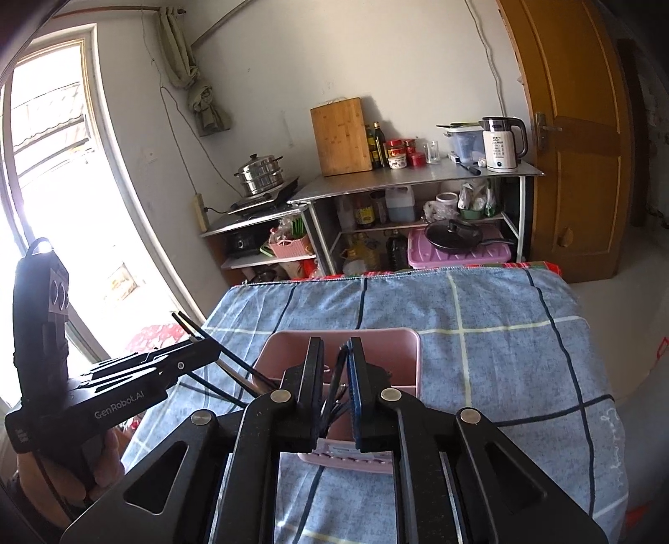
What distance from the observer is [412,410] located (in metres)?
0.069

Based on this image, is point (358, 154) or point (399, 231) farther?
point (399, 231)

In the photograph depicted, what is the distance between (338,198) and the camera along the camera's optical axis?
1448 millimetres

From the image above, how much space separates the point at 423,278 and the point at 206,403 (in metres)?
0.458

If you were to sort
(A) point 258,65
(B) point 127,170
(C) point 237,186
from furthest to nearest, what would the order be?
(C) point 237,186 > (A) point 258,65 > (B) point 127,170

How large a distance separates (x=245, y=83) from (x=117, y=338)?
2.809 m

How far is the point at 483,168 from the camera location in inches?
36.95

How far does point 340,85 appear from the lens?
1.172 metres

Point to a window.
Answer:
(54, 188)

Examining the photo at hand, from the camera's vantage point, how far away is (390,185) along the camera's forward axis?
3.377 ft

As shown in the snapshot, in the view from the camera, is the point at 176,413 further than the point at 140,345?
No

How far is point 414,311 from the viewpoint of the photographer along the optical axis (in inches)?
16.53

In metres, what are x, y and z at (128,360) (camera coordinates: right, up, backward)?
(-0.163, -0.063, -0.151)

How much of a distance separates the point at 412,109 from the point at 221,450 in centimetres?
156.3

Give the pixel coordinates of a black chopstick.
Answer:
[335,387]

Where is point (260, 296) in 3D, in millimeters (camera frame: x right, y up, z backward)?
(-171, -37, -589)

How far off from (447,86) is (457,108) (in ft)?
0.458

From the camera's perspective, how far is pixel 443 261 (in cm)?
115.4

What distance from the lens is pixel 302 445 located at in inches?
2.55
